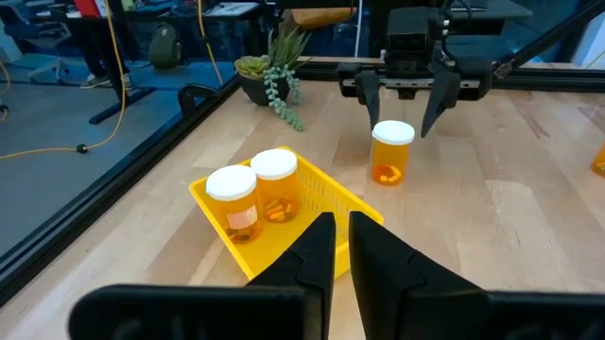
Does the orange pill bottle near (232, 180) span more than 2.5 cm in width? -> yes
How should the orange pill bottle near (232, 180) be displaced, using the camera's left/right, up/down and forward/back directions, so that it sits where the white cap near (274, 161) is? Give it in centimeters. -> 3.6 to the right, 1.8 up and 2.1 forward
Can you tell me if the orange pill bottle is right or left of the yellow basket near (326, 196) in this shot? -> left
